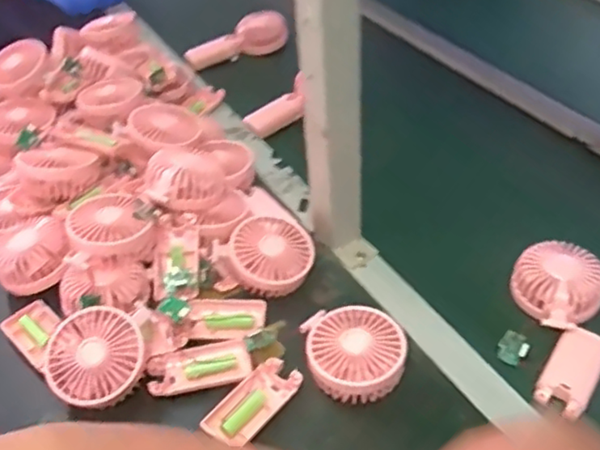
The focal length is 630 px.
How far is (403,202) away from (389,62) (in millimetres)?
205

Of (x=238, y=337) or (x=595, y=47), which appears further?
(x=595, y=47)

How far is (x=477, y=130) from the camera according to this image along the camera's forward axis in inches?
34.46

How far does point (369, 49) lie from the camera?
802 millimetres

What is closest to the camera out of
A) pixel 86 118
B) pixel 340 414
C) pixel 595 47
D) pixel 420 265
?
pixel 340 414

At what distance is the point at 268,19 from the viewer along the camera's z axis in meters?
1.121

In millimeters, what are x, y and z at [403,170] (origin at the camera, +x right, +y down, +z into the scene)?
(148, -78, 893)

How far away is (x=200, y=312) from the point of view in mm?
640

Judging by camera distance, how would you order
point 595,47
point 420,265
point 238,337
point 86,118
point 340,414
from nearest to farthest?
1. point 340,414
2. point 238,337
3. point 86,118
4. point 420,265
5. point 595,47

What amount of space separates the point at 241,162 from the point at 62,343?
31.4cm

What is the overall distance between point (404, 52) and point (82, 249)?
473 mm

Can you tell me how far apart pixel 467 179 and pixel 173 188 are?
439 millimetres

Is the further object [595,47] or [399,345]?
[595,47]

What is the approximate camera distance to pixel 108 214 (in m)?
0.649

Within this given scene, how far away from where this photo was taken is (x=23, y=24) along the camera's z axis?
1.124m

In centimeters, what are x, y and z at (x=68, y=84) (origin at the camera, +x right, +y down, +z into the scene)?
(-31.6, -19.1, 85.7)

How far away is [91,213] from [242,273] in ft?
0.565

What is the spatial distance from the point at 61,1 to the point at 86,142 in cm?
61.7

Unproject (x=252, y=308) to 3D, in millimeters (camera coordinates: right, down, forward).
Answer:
(-48, 85, 640)

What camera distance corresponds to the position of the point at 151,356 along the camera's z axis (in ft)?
1.958

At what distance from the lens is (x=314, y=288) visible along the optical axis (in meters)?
0.674

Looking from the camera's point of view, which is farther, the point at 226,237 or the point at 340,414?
the point at 226,237

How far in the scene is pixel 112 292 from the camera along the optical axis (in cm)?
63.8
